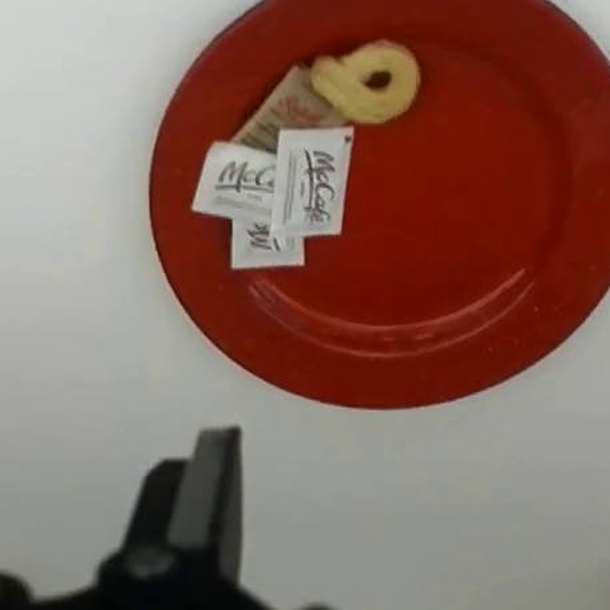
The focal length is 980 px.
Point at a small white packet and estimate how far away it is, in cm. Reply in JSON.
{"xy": [316, 146], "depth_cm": 52.5}
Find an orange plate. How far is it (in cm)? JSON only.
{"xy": [471, 262], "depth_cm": 56.6}
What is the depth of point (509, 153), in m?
0.53
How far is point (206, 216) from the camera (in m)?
0.54
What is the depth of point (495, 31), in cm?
47.9
